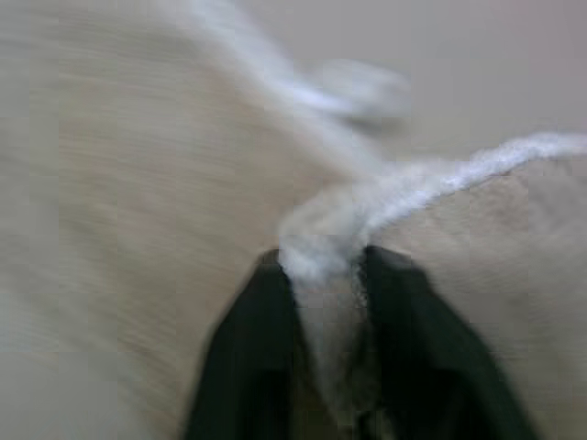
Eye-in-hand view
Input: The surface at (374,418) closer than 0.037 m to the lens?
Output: No
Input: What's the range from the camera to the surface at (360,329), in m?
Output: 0.077 m
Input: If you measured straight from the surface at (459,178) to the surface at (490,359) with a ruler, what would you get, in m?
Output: 0.052 m
